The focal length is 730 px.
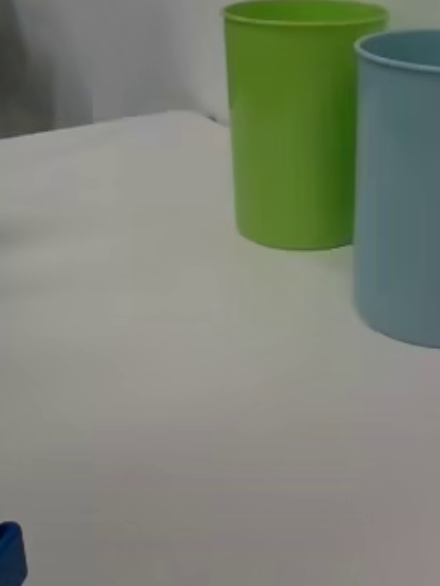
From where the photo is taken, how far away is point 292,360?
0.579 m

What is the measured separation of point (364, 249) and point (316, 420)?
163 mm

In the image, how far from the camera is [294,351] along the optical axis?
0.590 meters

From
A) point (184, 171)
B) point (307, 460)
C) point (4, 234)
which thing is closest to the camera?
point (307, 460)

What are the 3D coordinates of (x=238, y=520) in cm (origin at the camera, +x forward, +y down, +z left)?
(43.1, 13.6, -1.1)

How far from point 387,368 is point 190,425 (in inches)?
6.41

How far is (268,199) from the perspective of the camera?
29.10 inches

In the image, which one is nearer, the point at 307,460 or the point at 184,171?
the point at 307,460

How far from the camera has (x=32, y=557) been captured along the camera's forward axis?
415 millimetres

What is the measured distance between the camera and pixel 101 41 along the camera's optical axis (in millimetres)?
1536

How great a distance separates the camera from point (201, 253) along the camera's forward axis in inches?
29.77

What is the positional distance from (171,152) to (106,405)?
22.64 inches

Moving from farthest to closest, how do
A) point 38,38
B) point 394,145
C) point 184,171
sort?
point 38,38 > point 184,171 > point 394,145

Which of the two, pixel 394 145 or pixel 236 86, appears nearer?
pixel 394 145

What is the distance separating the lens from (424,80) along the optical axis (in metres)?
0.487

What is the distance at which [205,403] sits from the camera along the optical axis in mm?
534

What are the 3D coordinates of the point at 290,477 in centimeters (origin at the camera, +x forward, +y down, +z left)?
(46.1, 11.8, -4.5)

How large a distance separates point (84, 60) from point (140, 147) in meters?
0.690

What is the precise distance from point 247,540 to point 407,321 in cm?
24.7

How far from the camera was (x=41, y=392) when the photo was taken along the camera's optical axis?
55.5 centimetres

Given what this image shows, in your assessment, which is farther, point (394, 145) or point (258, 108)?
point (258, 108)

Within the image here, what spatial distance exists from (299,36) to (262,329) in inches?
10.17

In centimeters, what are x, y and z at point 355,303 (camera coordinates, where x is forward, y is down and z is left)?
(63.7, 0.9, -12.0)
